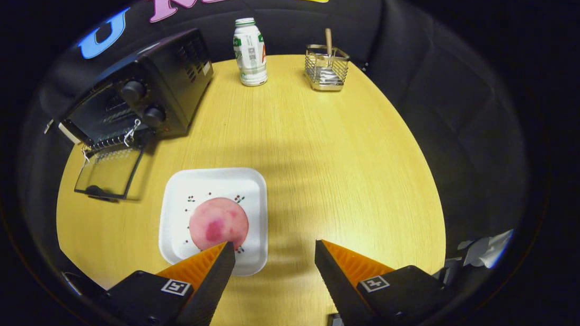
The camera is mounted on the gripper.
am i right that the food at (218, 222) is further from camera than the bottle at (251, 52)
nope
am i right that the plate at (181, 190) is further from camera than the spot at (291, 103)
nope
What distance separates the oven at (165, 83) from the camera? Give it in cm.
roughly 17.8 centimetres
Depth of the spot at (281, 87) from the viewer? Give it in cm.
roughly 37.1 centimetres
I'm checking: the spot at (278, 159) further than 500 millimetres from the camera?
nope
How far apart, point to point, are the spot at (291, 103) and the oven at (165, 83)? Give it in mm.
roughly 239 millimetres
